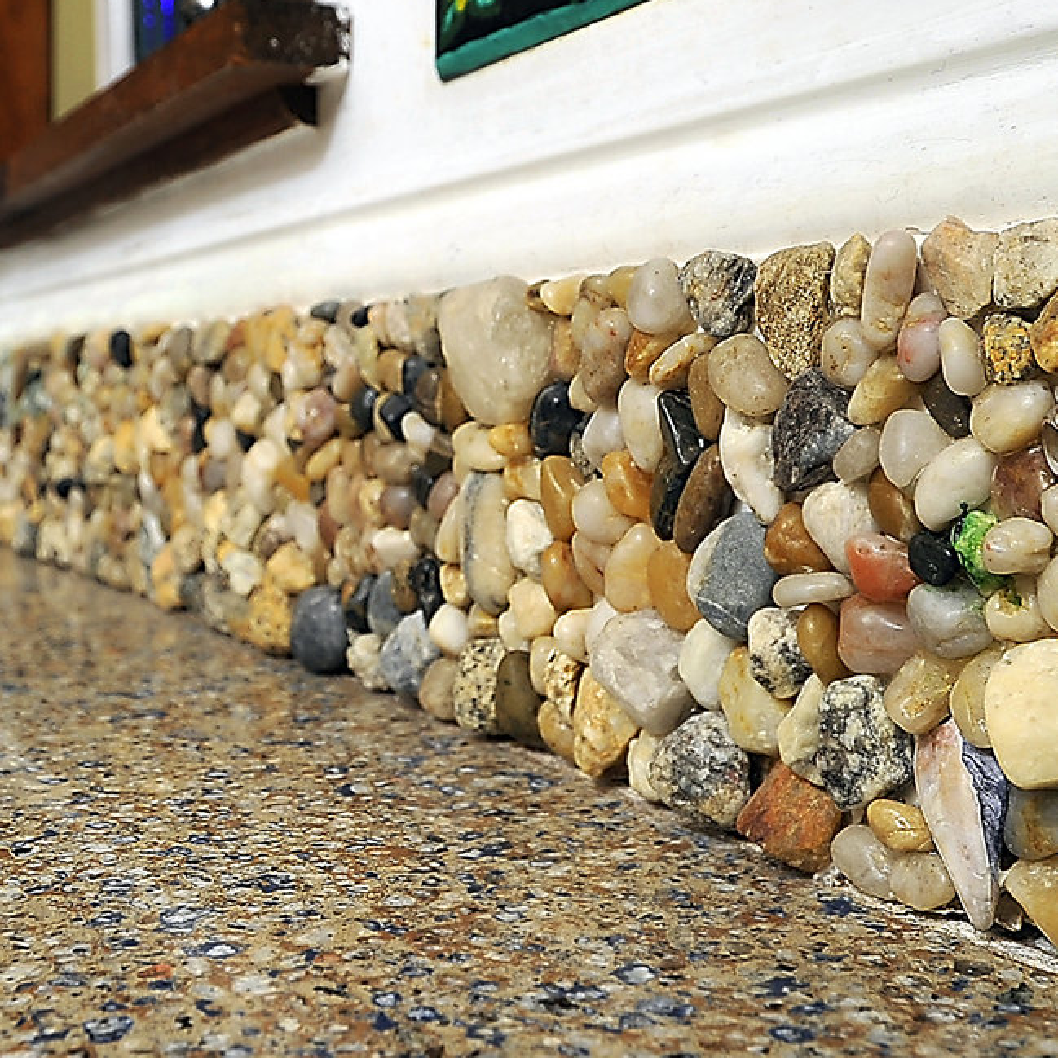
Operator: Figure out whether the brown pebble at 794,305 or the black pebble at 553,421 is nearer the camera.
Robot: brown pebble
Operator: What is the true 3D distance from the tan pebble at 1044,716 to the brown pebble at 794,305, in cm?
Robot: 9.7
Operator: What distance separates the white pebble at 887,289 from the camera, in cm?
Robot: 41.1
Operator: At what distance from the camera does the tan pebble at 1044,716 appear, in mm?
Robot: 381
